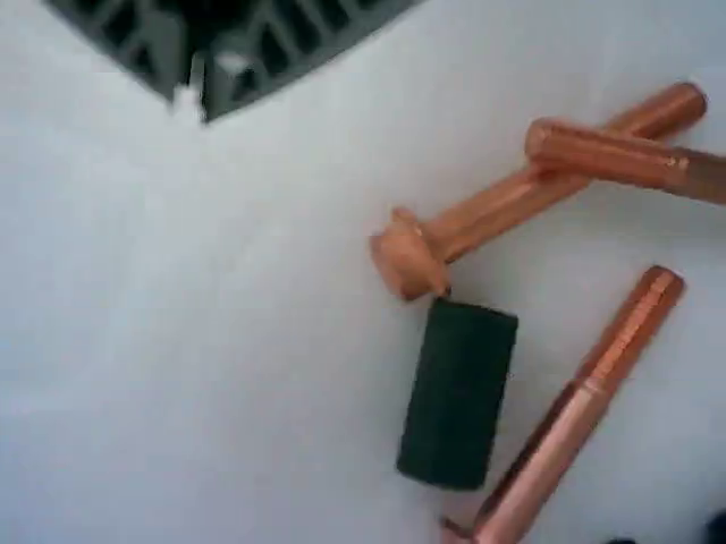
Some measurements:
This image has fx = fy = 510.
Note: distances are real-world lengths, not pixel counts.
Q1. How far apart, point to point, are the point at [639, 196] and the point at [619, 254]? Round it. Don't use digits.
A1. Three centimetres

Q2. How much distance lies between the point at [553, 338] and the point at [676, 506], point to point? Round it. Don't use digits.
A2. Nine centimetres

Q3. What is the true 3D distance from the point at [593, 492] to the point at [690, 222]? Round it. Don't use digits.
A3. Thirteen centimetres

